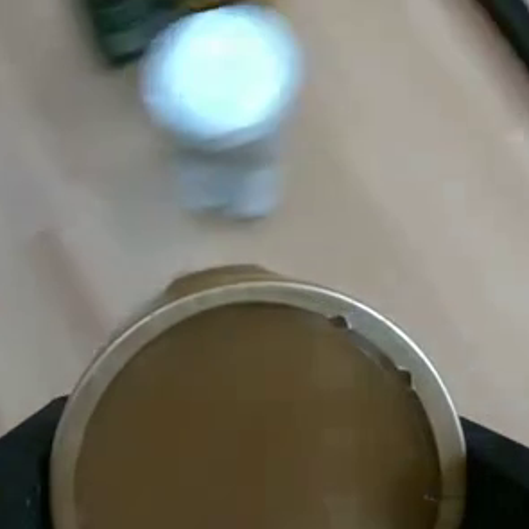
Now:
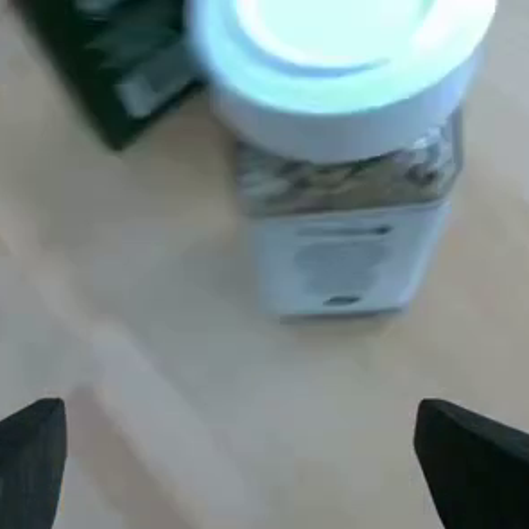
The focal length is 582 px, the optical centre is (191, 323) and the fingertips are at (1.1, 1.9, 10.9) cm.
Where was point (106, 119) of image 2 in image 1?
[103, 47]
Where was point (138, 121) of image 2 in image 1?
[124, 55]
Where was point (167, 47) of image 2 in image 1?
[153, 14]
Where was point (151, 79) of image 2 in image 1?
[141, 33]
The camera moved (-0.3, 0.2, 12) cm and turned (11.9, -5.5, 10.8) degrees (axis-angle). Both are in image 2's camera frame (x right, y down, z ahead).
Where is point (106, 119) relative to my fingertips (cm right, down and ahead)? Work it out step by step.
Same point in image 1: (103, 47)
Lens distortion: small
Corrected for the turn = (103, 47) rotated by (-11.9, 5.5, -10.8) degrees = (128, 200)
Shift in y = 200 - 119 = 81 px
Pixels from centre = 200 - 323 = -123 px
Depth = (focal length × move down - pixels from centre × move ahead) / shift = (582 × 0.2 - (-123) × 12) / 81 = (116.4 - (-1476)) / 81 = 1592.4 / 81 = 19.7 cm
Right of the camera = (x - centre x) × depth / focal length = (106 - 191) × 19.7 / 582 = -2.9 cm
Down from the camera = (y - centre y) × depth / focal length = (119 - 323) × 19.7 / 582 = -6.9 cm
From the fingertips = (right, down, depth) - fingertips = (-2.9, -6.9, 19.7) - (1.1, 1.9, 10.9) = (-4.0, -8.8, 8.8) cm
Between the fingers? no
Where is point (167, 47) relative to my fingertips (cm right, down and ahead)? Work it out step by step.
Same point in image 1: (153, 14)
Lens distortion: small
Corrected for the turn = (153, 14) rotated by (-11.9, 5.5, -10.8) degrees = (168, 162)
Shift in y = 162 - 47 = 115 px
Pixels from centre = 162 - 323 = -161 px
Depth = (focal length × move down - pixels from centre × move ahead) / shift = (582 × 0.2 - (-161) × 12) / 115 = (116.4 - (-1932)) / 115 = 2048.4 / 115 = 17.8 cm
Right of the camera = (x - centre x) × depth / focal length = (167 - 191) × 17.8 / 582 = -0.7 cm
Down from the camera = (y - centre y) × depth / focal length = (47 - 323) × 17.8 / 582 = -8.4 cm
From the fingertips = (right, down, depth) - fingertips = (-0.7, -8.4, 17.8) - (1.1, 1.9, 10.9) = (-1.8, -10.3, 6.9) cm
Between the fingers? no
